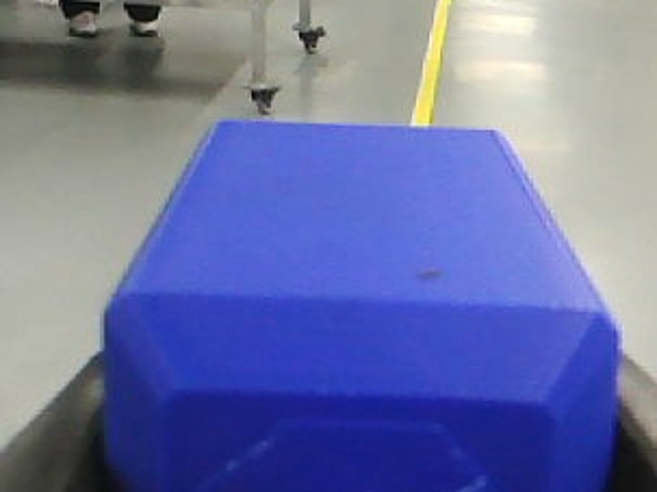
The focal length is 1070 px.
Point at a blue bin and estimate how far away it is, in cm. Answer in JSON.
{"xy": [358, 432], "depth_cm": 8.3}
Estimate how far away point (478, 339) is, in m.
0.089
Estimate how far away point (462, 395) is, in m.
0.083
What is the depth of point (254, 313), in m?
0.091
